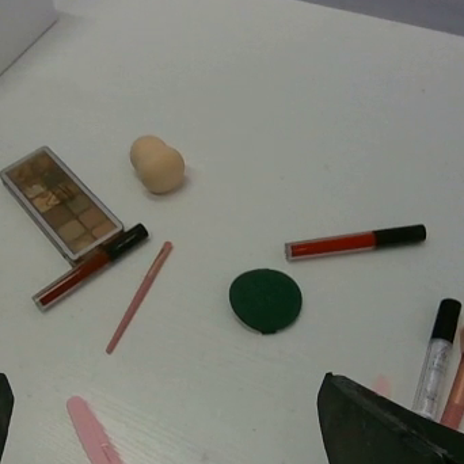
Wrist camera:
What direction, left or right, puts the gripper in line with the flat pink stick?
Left

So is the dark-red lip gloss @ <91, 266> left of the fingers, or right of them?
Left

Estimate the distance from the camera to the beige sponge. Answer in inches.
16.8 inches

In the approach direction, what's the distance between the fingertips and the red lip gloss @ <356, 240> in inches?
8.6 inches

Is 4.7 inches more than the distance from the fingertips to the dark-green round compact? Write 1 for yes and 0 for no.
0

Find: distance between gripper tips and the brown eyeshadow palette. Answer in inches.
13.0 inches

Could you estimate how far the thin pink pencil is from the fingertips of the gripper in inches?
9.9 inches

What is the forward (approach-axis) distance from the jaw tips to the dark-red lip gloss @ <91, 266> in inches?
8.4 inches

